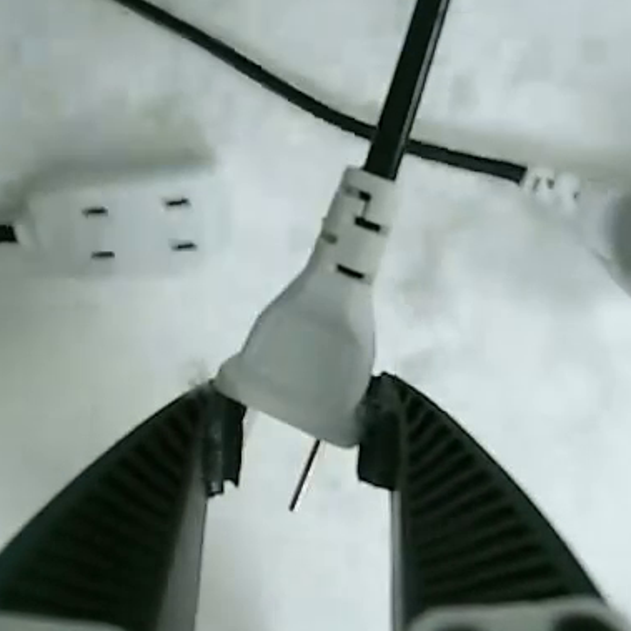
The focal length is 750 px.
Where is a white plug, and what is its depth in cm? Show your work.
Location: (302, 370)
Edge pixels: (282, 420), (392, 181)
Size in pixels = √((392 - 282)² + (420 - 181)²) = 263 px
Physical size ≈ 4.4 cm
Depth = focal length · physical size / size in pixels = 750 · 4.4 / 263 = 12.5 cm
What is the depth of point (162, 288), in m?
0.219
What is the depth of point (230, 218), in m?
0.212
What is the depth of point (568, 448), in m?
0.236
